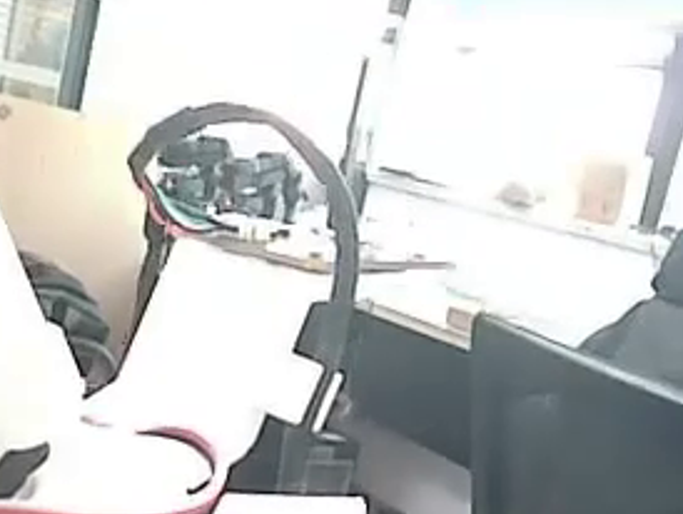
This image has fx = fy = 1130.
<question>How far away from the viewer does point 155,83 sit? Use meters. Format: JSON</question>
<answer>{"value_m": 2.41}</answer>
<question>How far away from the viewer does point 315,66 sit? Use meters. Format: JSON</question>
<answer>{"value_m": 2.57}</answer>
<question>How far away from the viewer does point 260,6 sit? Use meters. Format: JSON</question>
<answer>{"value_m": 2.49}</answer>
